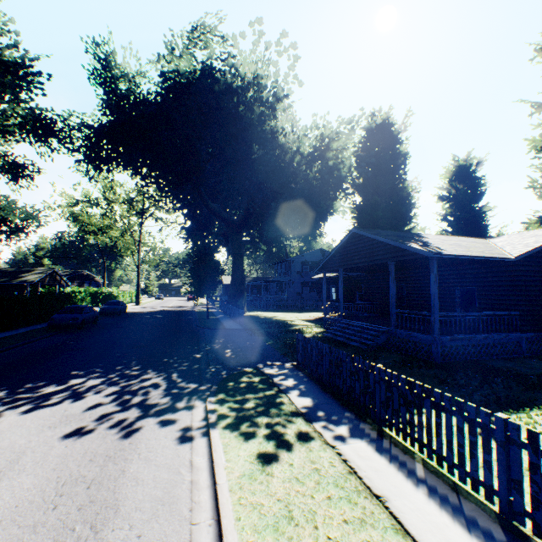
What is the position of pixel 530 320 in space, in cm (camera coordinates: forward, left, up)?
(1277, -1223, -234)

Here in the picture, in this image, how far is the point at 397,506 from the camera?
3.60m

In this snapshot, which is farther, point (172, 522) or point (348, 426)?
point (348, 426)

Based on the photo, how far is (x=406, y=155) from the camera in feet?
83.2

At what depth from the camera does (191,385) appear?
8.27 m

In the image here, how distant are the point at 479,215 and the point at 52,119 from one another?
4008cm

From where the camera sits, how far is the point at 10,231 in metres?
42.2

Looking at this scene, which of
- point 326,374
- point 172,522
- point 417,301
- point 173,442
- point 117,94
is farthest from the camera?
point 117,94

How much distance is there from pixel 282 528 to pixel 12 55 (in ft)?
104

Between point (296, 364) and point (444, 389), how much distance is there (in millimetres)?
4834

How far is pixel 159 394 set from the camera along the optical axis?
7574mm

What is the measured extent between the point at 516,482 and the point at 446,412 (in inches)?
41.7

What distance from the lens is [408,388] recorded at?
16.9 ft

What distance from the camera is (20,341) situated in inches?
566

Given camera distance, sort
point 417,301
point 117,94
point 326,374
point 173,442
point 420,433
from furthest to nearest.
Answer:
point 117,94 > point 417,301 > point 326,374 > point 173,442 > point 420,433

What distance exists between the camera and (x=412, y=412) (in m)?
5.04

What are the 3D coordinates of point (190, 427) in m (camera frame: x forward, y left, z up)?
(5.84, 1.73, -3.37)

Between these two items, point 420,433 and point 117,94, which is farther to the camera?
point 117,94

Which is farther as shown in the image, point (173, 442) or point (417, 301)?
point (417, 301)

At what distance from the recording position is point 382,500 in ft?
12.1

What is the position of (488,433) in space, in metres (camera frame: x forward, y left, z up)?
(3.75, -3.01, -2.25)

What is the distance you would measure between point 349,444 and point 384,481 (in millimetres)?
1018

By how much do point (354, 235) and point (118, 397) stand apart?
14593 millimetres
